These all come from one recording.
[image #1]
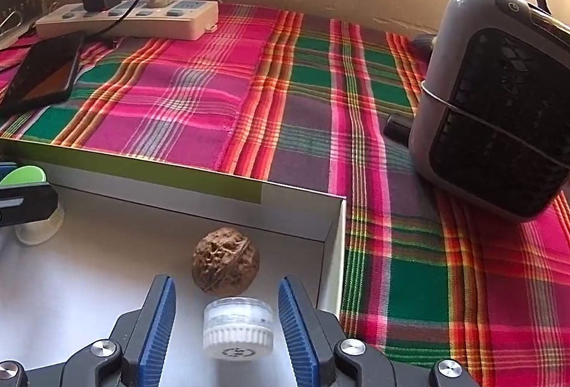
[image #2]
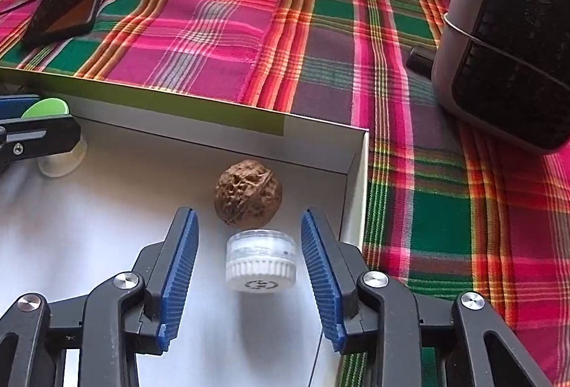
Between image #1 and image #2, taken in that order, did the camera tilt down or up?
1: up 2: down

2: down

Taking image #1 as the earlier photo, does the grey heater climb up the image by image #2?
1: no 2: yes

2: yes

